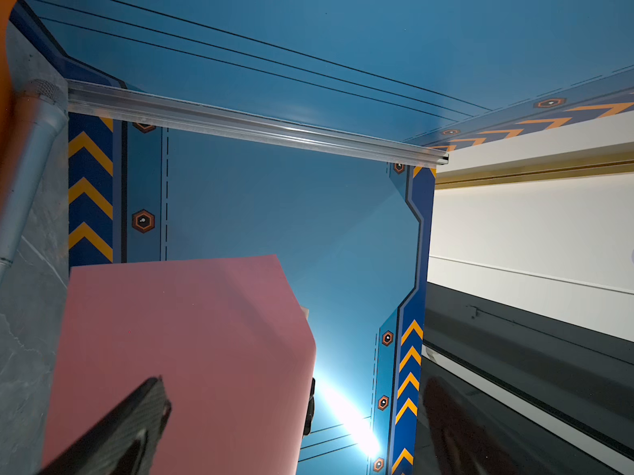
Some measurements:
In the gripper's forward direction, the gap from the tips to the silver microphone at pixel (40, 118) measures 0.272 meters.
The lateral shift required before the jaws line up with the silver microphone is 0.293 meters left.
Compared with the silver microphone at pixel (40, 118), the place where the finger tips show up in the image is lower.
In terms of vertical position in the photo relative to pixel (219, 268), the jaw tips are further down.
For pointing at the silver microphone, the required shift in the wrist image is up.
